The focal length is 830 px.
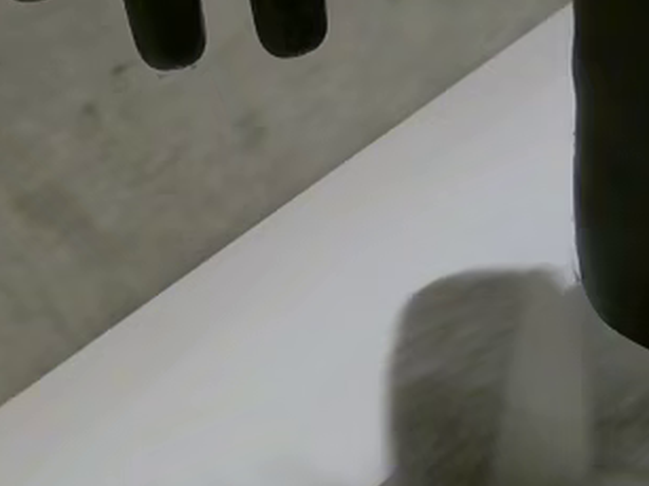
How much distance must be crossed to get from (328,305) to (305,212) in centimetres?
21.2

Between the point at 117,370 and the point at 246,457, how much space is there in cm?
21.4

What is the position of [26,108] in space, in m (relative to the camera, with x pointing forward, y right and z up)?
(0.609, -0.224, 0.101)

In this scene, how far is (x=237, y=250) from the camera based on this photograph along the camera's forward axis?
0.661m

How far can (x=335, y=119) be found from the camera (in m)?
0.750

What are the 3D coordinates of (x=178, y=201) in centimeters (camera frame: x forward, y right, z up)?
(67.3, -12.0, 3.4)

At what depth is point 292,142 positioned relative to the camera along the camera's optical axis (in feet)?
2.388

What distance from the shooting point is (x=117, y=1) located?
2.109 ft

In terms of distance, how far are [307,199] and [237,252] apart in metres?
0.083

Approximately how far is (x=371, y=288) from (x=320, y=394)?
99 millimetres

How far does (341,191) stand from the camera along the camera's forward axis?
674mm

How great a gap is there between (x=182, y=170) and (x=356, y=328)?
305 mm

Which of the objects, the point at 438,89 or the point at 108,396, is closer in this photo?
the point at 108,396

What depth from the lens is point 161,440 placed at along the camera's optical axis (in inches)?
16.09

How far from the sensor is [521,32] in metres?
0.863

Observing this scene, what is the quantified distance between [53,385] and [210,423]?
0.229 meters

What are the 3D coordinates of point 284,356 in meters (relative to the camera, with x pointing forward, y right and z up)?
(0.432, -0.021, -0.059)

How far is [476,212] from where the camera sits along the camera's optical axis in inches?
19.08

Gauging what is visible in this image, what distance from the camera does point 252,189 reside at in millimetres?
709
